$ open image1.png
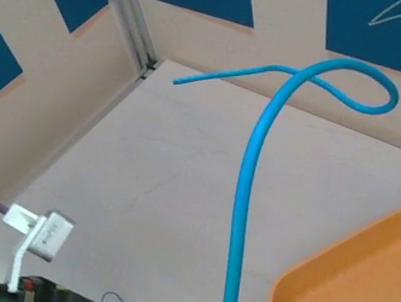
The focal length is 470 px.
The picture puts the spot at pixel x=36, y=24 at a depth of 30.6 in.
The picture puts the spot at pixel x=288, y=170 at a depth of 28.3 in.
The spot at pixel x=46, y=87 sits 32.9 in from the camera.
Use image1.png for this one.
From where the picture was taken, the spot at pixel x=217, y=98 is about 33.4 in away.
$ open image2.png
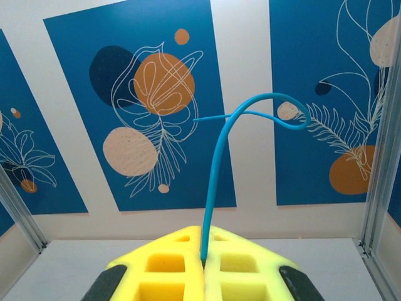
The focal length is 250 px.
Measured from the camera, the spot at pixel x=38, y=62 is 25.6 in away.
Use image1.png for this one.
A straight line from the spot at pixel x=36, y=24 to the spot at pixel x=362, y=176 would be 22.1 in long.
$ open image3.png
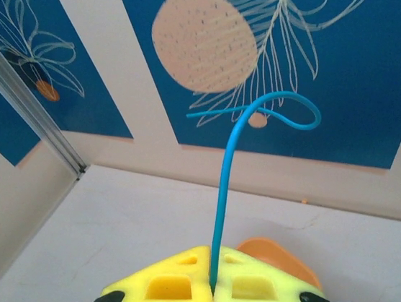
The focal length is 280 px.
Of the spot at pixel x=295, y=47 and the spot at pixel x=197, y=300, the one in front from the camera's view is the spot at pixel x=197, y=300.
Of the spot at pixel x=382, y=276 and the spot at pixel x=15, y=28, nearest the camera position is the spot at pixel x=382, y=276.
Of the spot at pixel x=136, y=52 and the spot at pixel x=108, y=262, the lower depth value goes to the spot at pixel x=136, y=52.
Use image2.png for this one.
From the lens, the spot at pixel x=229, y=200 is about 30.7 in away.
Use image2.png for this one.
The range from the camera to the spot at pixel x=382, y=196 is 26.1 in.
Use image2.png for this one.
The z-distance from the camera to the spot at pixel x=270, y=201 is 29.9 in.
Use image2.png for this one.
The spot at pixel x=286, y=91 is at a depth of 23.5 in.
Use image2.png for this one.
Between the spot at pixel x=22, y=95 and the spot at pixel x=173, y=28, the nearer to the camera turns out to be the spot at pixel x=173, y=28.
